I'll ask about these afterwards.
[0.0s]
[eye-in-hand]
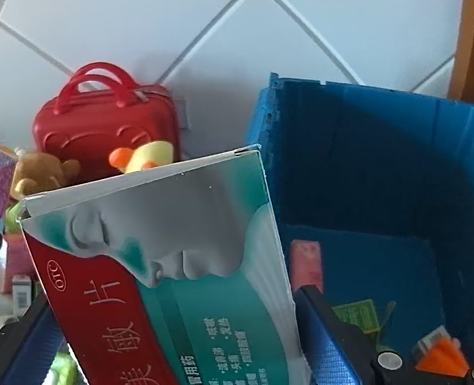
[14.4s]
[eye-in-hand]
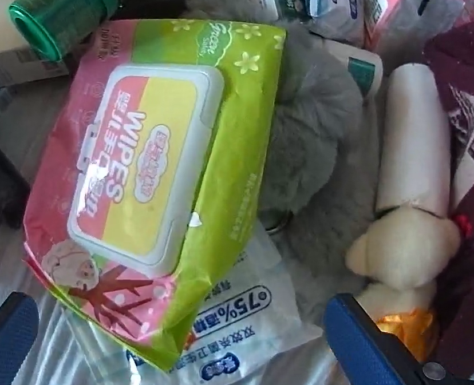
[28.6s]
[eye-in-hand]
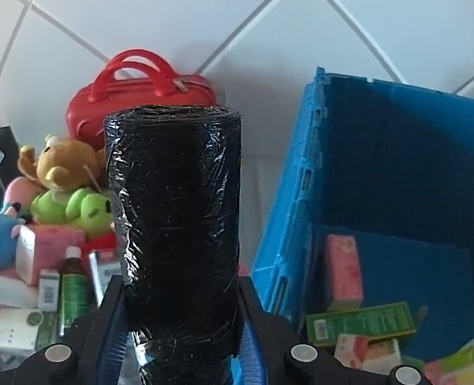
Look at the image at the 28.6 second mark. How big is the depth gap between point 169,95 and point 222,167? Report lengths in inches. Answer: 19.5
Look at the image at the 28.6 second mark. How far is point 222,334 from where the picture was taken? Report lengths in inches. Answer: 4.1
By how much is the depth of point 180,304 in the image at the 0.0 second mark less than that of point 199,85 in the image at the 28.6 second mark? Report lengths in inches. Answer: 19.8
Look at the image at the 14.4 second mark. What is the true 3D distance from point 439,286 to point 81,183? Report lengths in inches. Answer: 8.2
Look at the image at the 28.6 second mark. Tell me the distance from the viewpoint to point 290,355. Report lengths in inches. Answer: 3.1
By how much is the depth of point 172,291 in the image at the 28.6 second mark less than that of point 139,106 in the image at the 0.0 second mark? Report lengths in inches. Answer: 19.1
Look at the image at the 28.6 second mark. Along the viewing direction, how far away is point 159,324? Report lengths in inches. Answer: 3.8
